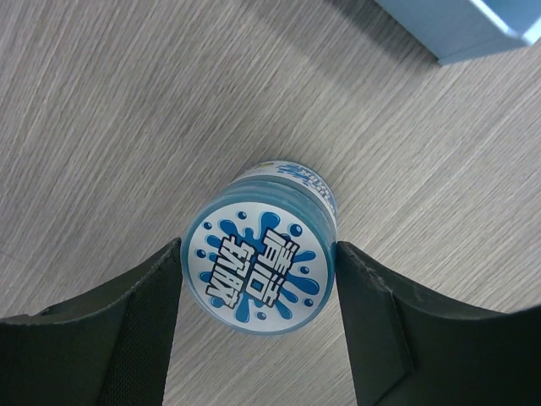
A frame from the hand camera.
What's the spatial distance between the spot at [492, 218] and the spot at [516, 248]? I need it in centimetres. About 2.4 centimetres apart.
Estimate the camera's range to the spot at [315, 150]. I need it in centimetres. 19.0 centimetres from the camera.
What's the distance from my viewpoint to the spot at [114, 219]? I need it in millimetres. Roughly 214 millimetres from the viewpoint.
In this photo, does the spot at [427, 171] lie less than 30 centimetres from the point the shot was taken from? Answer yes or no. Yes
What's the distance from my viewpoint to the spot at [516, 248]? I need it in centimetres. Depth: 19.3 centimetres.
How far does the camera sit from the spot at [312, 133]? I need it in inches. I'd say 7.4 inches.
